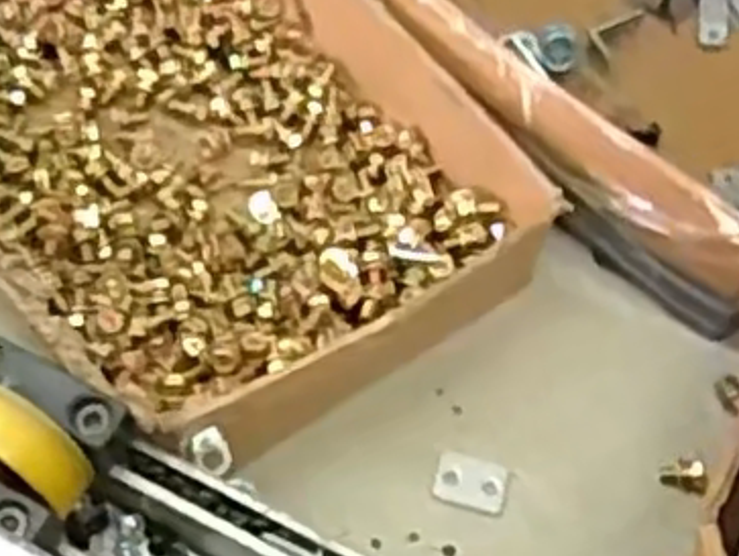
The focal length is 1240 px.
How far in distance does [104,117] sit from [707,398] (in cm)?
22.3

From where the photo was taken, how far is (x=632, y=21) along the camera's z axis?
0.48 metres

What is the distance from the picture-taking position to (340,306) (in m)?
0.38

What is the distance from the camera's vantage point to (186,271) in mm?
394

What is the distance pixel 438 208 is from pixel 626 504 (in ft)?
0.36

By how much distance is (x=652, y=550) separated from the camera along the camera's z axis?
14.61 inches

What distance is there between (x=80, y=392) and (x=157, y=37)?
17.1 centimetres

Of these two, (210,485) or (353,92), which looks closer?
(210,485)

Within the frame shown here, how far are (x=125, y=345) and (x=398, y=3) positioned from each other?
0.15 meters

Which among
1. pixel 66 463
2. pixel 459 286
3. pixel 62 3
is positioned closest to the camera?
pixel 66 463

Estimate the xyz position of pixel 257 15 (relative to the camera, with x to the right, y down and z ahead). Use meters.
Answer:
(-0.041, -0.095, 0.459)

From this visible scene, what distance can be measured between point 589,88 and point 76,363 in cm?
22.2

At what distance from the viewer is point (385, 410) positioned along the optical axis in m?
0.40

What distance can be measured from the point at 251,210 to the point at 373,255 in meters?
0.05

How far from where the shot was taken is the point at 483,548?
1.205 ft

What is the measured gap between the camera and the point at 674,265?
39.9 cm

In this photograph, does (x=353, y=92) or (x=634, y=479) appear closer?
(x=634, y=479)

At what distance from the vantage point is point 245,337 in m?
0.36

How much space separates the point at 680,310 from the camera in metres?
0.42

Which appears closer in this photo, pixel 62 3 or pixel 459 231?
pixel 459 231

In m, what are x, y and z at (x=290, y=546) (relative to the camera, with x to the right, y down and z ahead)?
(-0.021, 0.072, 0.328)

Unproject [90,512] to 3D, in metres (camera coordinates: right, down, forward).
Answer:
(-0.080, 0.067, 0.345)

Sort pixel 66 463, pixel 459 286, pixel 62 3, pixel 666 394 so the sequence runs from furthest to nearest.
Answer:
1. pixel 62 3
2. pixel 666 394
3. pixel 459 286
4. pixel 66 463
